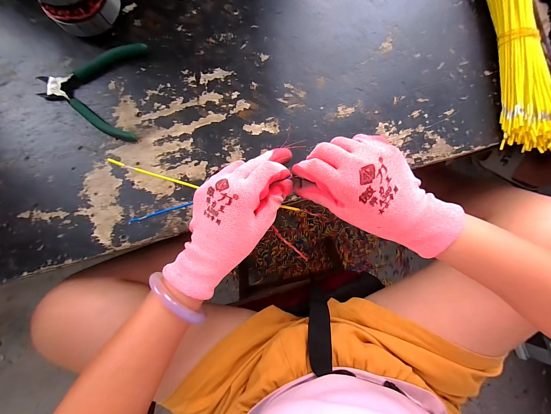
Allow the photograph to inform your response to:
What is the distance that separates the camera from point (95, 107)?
0.320m

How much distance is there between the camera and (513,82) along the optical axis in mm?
286

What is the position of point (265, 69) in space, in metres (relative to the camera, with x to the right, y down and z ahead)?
(-0.013, -0.183, 0.318)

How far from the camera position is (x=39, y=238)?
31.2 cm

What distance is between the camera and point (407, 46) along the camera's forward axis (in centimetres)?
31.2

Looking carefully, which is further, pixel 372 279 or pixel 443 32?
pixel 372 279

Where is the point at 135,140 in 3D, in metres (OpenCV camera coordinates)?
(-0.184, -0.087, 0.312)

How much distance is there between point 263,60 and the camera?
31.8 cm

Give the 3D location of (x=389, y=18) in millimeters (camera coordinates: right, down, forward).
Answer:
(150, -249, 315)

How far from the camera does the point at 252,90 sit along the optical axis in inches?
12.44

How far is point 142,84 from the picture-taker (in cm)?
32.2

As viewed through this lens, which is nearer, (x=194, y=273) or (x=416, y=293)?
(x=194, y=273)

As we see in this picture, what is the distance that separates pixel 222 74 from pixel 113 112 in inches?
6.12

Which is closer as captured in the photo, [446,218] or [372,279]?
[446,218]

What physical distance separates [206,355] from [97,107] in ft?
1.277

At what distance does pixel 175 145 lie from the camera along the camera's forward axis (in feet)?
1.035

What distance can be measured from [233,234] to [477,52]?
0.382 metres

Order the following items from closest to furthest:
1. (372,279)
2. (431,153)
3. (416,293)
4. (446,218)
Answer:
(446,218)
(431,153)
(416,293)
(372,279)

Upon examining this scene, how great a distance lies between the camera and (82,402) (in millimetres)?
205

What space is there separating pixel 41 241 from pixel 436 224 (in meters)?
0.458

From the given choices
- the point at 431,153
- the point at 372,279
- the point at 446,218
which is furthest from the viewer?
the point at 372,279

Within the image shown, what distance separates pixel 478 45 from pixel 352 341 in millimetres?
423

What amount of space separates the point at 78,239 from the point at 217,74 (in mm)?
281
